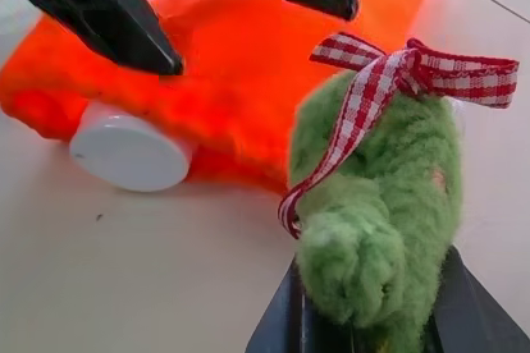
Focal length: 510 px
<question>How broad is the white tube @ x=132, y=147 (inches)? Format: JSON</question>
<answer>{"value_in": 1.5}</answer>
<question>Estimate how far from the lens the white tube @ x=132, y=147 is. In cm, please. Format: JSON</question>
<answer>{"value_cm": 17.7}</answer>
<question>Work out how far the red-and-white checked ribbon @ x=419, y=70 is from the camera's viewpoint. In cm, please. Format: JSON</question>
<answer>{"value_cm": 8.9}</answer>
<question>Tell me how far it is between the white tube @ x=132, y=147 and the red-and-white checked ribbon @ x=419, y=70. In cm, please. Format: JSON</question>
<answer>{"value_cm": 12.1}</answer>
